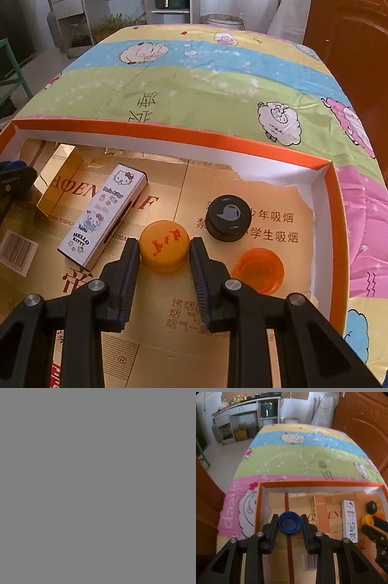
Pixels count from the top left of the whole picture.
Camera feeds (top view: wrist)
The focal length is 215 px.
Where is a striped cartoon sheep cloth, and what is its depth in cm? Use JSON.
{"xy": [203, 84], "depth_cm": 23.4}
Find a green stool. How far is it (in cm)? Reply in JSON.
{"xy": [17, 67], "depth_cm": 104.6}
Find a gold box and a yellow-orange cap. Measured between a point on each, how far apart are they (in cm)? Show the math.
Gold box: pixel (59, 182), depth ≈ 15.5 cm
Yellow-orange cap: pixel (164, 245), depth ≈ 11.7 cm
Difference across the image ≈ 9.1 cm
Depth difference = 15.5 - 11.7 = 3.8 cm
Straight-line distance = √(difference across the image² + depth difference²) = √(9.1² + 3.8²) = 9.9 cm
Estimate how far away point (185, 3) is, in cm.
112.0
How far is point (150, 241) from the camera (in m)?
0.118
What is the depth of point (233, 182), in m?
0.156
